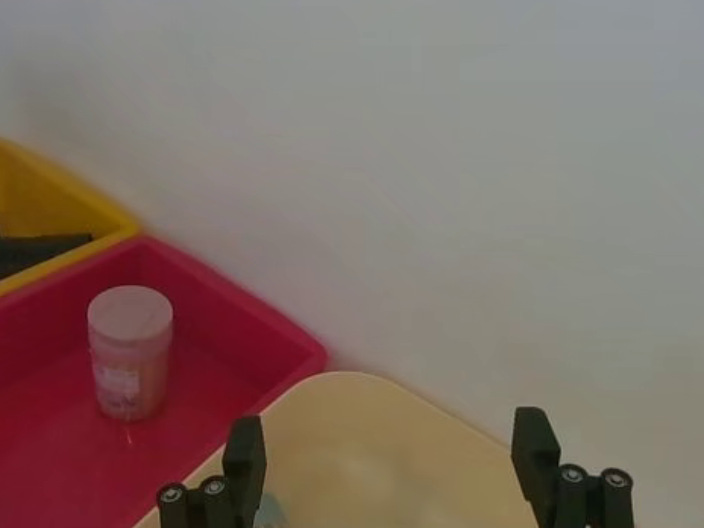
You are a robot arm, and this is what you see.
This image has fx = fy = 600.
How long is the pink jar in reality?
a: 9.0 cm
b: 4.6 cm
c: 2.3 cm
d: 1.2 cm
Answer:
a
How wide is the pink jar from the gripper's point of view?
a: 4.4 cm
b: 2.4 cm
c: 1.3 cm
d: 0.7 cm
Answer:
a
